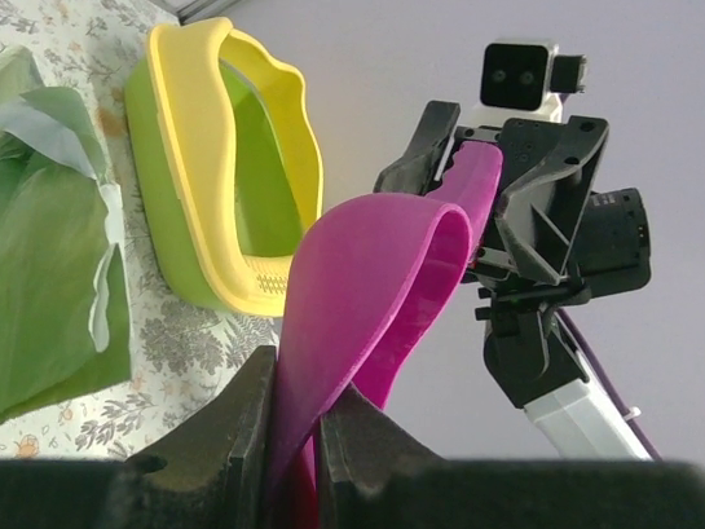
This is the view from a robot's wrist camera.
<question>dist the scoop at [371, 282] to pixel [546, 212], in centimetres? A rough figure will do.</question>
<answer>22 centimetres</answer>
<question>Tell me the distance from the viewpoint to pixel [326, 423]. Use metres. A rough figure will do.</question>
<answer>Its depth is about 0.09 metres.</answer>
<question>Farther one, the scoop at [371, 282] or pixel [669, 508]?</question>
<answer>Looks like the scoop at [371, 282].</answer>
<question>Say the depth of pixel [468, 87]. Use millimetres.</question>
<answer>Around 813 millimetres.</answer>
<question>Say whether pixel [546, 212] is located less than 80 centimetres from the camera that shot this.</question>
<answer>yes</answer>
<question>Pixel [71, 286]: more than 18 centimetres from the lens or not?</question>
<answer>no</answer>
